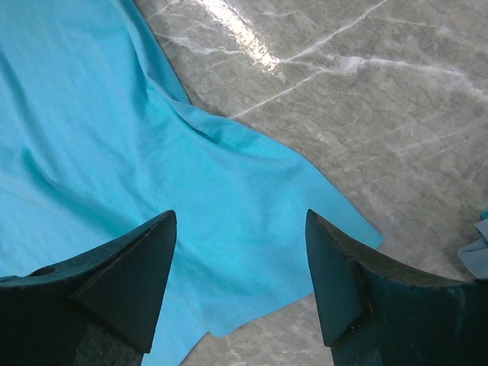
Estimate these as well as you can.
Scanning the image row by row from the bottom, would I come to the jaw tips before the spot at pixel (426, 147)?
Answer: Yes.
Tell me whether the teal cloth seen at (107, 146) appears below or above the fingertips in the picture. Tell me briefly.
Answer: In the picture, the teal cloth seen at (107, 146) is above the fingertips.
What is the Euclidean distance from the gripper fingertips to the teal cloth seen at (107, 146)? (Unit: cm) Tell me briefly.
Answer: About 19.1 cm straight-line.
